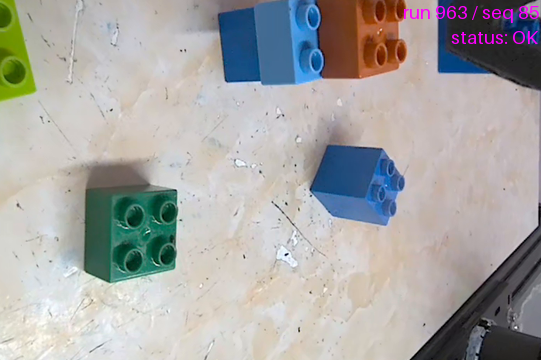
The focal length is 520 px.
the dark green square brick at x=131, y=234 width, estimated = 3.6 cm.
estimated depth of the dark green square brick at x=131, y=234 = 19.9 cm.
